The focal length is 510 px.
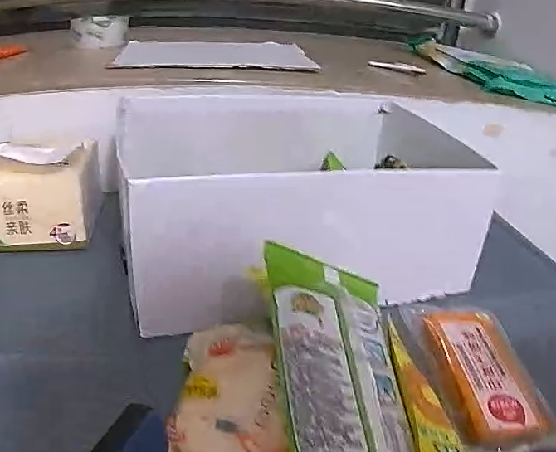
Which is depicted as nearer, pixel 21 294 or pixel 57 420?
pixel 57 420

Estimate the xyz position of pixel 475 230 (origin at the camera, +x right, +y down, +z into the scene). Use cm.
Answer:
(16.0, 0.3, 39.3)

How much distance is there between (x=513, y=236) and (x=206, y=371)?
0.420 metres

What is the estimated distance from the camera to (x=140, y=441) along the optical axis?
96mm

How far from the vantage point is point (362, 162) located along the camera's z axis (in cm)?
56.6

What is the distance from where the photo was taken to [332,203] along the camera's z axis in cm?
34.2

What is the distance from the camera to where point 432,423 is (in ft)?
0.779

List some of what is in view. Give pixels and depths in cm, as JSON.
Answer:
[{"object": "snacks", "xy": [359, 391], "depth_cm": 22.3}, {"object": "box", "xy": [309, 200], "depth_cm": 33.6}]

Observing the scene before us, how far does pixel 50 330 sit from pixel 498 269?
40.6 centimetres

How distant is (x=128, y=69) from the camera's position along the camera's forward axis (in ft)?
1.963

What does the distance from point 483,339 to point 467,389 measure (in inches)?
2.41

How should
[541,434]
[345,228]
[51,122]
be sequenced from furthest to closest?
[51,122] → [345,228] → [541,434]

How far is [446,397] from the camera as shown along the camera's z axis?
312mm

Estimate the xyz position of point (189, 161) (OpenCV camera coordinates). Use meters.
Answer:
(-0.090, -0.065, 0.510)

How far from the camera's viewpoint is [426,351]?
35.5 cm

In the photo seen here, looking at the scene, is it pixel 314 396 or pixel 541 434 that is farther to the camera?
pixel 541 434

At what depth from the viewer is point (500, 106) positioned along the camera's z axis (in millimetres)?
628

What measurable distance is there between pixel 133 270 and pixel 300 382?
0.158m
